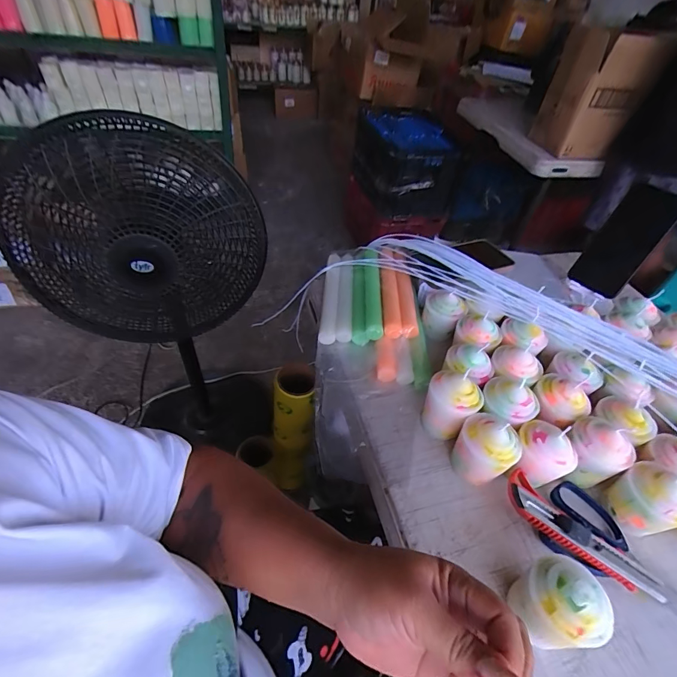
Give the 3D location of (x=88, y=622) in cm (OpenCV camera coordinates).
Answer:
(-11.2, 12.7, 16.9)

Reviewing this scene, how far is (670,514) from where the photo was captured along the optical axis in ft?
1.11

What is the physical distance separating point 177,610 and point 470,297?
462 mm

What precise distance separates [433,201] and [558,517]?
1536 mm

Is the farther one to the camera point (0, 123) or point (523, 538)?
point (0, 123)

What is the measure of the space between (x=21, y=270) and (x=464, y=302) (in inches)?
28.86

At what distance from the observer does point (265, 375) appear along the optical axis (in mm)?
1374

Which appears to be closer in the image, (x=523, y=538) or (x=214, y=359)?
(x=523, y=538)

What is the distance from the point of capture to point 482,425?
1.228 ft

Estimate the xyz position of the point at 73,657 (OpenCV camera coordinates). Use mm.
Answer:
(-113, 135, 161)

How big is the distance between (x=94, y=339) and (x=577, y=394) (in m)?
1.57

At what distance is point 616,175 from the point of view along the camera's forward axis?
3.657ft

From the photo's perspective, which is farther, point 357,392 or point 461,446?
point 357,392

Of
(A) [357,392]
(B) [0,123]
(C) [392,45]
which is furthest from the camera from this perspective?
(C) [392,45]

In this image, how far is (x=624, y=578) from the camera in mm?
332

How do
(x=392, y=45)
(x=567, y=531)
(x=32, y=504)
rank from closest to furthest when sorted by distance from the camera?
(x=32, y=504) → (x=567, y=531) → (x=392, y=45)

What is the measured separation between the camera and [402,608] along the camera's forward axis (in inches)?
8.05

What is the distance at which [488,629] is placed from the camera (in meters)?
0.20

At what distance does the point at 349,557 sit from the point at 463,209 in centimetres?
175.9

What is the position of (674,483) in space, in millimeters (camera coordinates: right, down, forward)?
(302, 130, 339)

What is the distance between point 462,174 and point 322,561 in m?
1.58

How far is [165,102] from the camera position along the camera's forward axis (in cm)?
168.8

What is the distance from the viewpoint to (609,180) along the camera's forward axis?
44.88 inches
